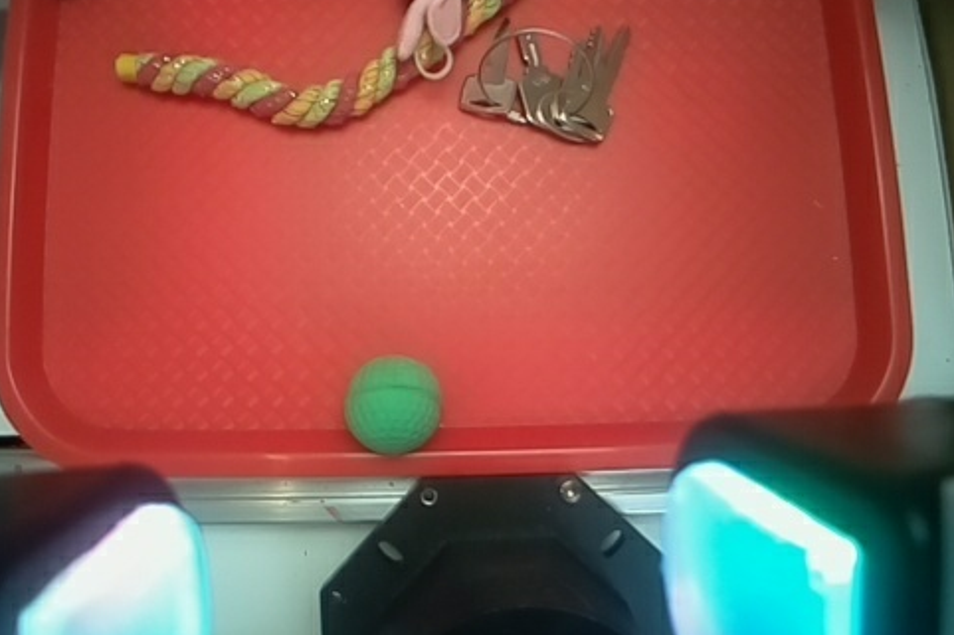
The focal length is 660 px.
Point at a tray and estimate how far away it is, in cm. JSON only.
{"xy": [707, 289], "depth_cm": 29.2}
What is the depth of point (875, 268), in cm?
28.5
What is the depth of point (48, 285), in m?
0.293
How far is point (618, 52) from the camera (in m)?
0.302
